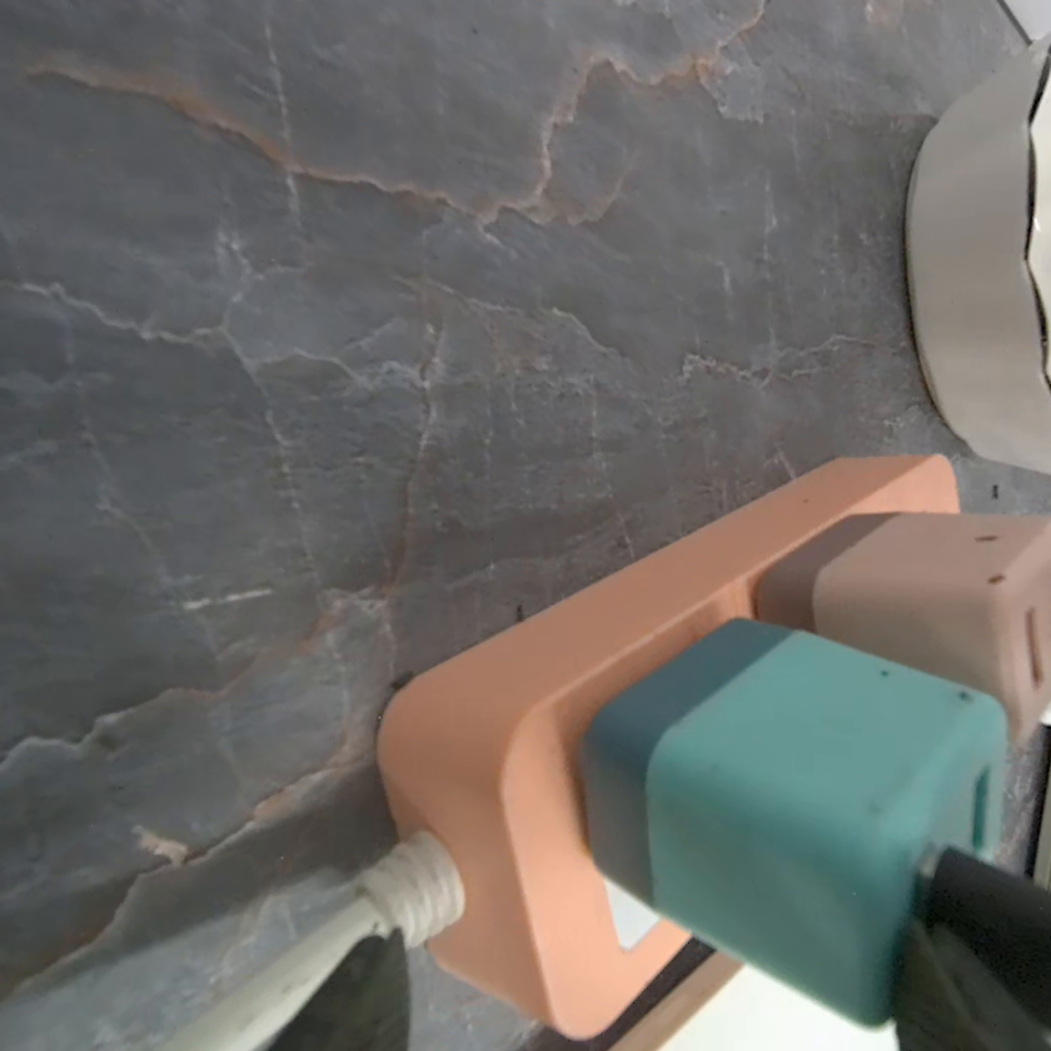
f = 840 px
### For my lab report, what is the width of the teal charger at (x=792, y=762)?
4.4 cm.

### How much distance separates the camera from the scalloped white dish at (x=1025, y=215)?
23.2 cm.

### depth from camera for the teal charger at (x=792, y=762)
10.2 cm.

